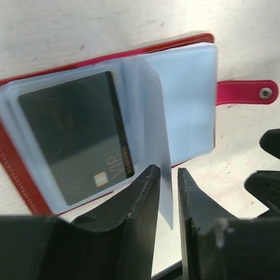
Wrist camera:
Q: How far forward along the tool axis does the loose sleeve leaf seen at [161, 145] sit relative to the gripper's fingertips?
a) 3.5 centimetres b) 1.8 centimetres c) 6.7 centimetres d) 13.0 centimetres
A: b)
